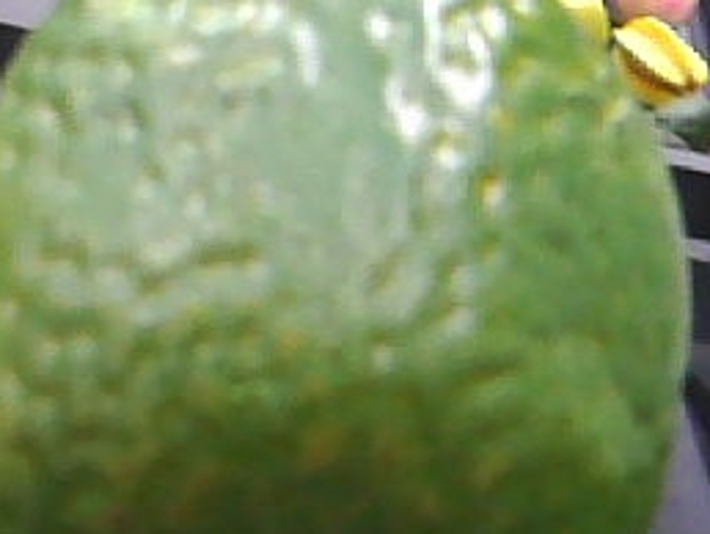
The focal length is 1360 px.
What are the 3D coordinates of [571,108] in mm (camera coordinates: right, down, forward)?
(15, -11, 96)

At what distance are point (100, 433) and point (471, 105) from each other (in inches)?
1.26

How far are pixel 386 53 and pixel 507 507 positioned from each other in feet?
0.098

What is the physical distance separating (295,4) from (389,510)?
0.034 metres

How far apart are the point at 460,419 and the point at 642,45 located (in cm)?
121.6

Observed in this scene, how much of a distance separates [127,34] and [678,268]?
4.4 cm

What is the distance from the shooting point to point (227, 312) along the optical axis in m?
0.082

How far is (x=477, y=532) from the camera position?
0.085 metres

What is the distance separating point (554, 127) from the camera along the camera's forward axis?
94mm

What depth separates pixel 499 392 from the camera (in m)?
0.085

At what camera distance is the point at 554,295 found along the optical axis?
0.088 metres

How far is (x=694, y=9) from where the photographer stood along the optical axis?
1.432 m

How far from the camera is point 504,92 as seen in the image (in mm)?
93

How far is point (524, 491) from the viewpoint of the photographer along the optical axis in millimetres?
86

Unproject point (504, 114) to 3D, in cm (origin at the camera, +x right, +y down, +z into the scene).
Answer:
(1.0, -1.0, 9.2)

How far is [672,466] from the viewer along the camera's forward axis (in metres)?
0.101

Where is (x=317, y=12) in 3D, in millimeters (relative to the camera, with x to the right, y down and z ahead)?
(-3, -18, 93)

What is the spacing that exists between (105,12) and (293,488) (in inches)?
1.48
